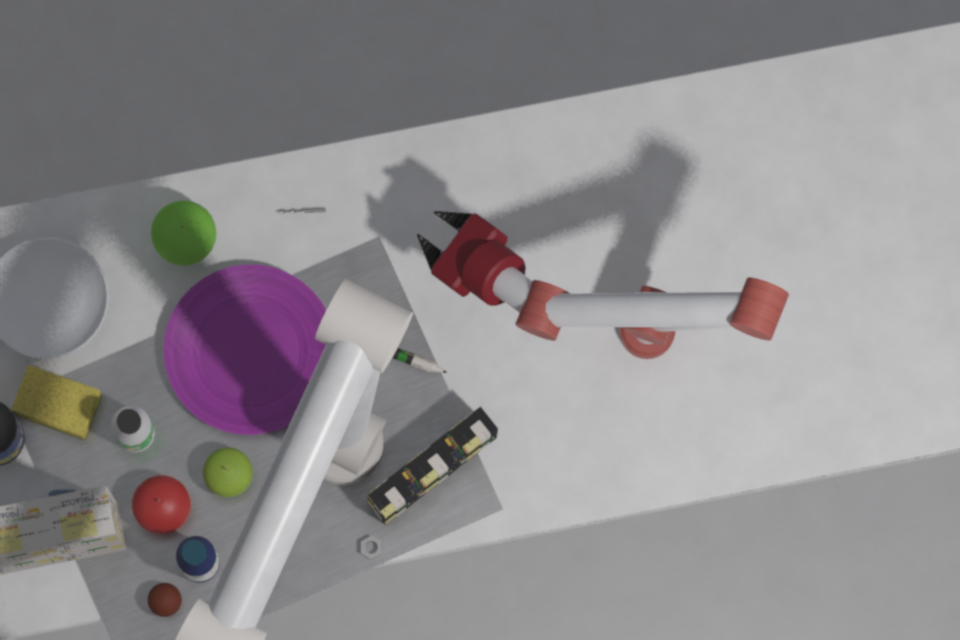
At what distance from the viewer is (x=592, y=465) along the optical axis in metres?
5.06

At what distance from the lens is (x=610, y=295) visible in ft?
15.62

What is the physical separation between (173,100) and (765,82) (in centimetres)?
109.7

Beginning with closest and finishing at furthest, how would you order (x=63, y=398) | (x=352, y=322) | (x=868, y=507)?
(x=352, y=322)
(x=63, y=398)
(x=868, y=507)

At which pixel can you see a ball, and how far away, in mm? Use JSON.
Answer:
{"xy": [164, 599], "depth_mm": 4980}

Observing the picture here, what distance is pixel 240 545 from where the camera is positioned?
4.49 meters

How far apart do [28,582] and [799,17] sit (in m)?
1.57

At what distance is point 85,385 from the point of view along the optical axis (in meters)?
5.03

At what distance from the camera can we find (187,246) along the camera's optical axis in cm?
502.5

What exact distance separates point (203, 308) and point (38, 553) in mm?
398

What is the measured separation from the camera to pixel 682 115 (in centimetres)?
513.3

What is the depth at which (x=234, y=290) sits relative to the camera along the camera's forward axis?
16.652 feet

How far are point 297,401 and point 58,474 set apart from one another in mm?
313

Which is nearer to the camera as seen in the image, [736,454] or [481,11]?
[736,454]

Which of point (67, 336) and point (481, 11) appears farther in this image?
point (481, 11)

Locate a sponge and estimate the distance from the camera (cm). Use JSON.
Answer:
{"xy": [56, 402], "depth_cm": 502.0}

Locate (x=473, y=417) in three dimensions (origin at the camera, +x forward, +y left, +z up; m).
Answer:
(4.972, 0.008, -0.120)

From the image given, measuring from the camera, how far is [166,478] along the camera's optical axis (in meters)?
4.99

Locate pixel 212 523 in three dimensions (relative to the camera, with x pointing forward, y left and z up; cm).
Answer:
(503.9, 33.5, -25.5)
